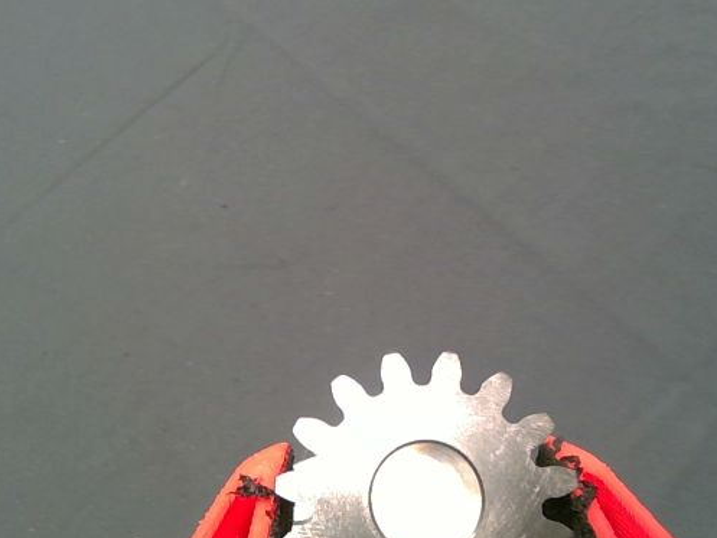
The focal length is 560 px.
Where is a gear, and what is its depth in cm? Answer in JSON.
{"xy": [417, 495], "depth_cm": 7.6}
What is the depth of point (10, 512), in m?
0.219
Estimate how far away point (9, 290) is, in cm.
24.9
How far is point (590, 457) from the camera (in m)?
0.082
